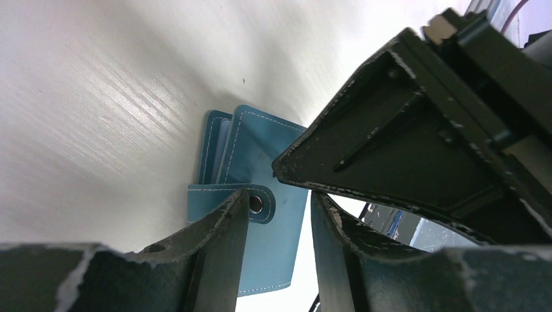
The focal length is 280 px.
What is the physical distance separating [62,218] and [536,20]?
758 mm

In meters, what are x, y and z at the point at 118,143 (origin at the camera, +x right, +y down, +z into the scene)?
(-0.072, -0.006, 0.124)

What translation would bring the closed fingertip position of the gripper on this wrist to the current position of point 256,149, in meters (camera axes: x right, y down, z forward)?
(-0.011, -0.023, 0.002)

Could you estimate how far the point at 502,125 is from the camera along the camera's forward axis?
79 mm

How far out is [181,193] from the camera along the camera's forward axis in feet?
0.48

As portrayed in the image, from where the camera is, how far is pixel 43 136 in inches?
4.21

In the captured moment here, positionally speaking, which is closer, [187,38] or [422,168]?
[422,168]

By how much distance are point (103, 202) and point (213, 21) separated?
0.10 metres

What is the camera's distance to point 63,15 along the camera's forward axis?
10.5 cm

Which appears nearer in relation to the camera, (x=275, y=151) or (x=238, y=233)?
(x=238, y=233)

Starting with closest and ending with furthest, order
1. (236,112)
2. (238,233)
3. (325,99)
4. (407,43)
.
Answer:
(407,43) < (238,233) < (236,112) < (325,99)

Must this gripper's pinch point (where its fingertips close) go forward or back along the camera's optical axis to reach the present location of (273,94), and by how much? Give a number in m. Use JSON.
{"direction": "forward", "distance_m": 0.028}

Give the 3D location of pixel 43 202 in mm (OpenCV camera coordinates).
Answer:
(-94, 18, 110)

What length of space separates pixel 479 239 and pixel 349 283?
0.162 feet

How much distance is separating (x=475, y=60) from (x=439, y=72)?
0.036ft

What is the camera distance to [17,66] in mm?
100

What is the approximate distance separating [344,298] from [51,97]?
12.4cm

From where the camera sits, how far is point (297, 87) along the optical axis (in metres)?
0.19

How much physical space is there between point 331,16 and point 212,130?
0.12 meters

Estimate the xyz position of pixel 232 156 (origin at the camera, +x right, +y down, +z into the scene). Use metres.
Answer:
(-0.025, 0.000, 0.145)

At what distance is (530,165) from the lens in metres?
0.08

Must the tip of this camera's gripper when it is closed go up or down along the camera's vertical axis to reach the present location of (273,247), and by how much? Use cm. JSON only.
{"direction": "down", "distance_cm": 3.7}

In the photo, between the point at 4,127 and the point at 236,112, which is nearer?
the point at 4,127

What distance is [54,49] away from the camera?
105 mm

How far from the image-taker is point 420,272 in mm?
39

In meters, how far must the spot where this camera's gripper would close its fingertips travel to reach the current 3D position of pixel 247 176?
0.02

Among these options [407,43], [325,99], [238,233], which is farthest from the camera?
[325,99]
